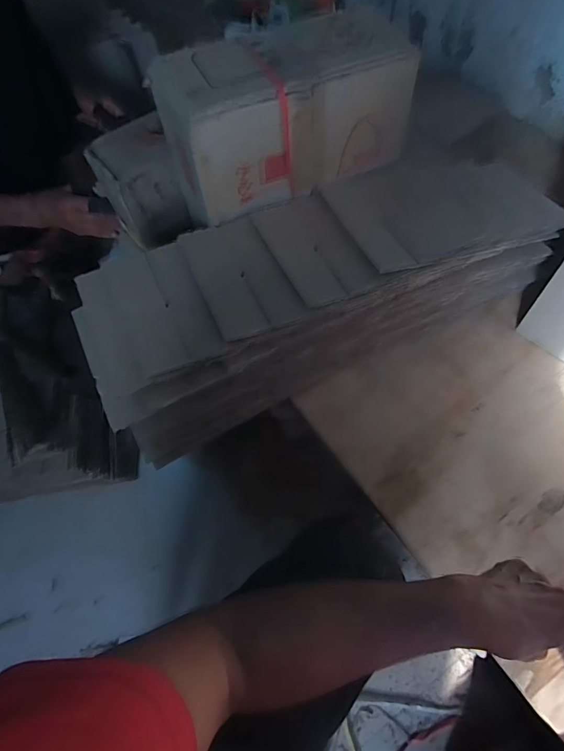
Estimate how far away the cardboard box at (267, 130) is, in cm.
48.7
